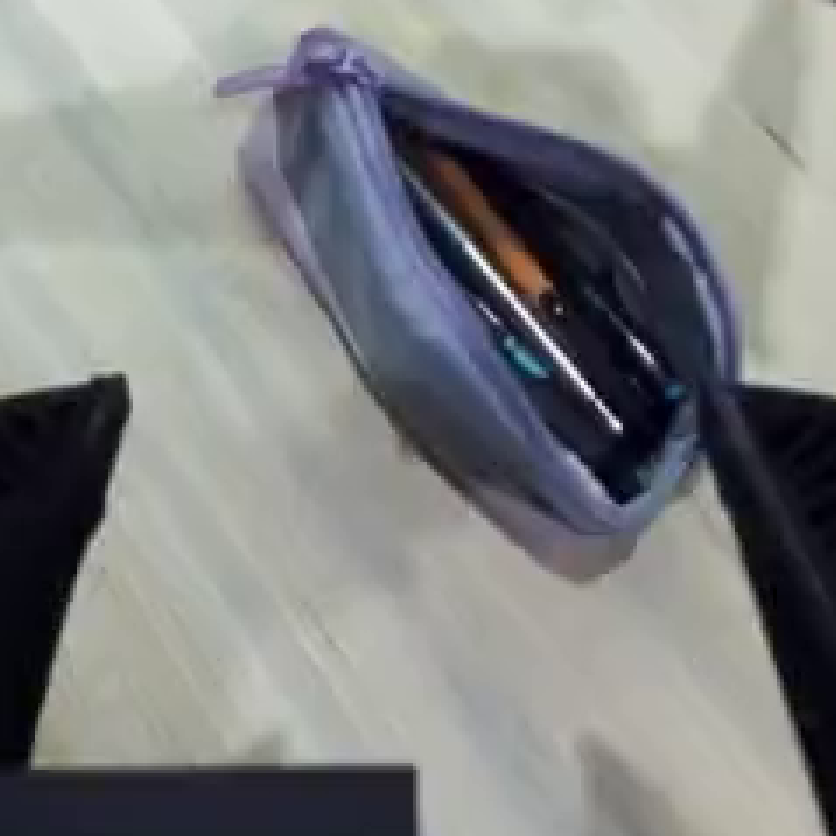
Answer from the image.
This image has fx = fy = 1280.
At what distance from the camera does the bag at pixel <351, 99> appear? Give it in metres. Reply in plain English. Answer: The bag at pixel <351, 99> sits 0.451 metres from the camera.
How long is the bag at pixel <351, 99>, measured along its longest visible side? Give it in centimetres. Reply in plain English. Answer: The span of the bag at pixel <351, 99> along its longest direction is 20.8 centimetres.
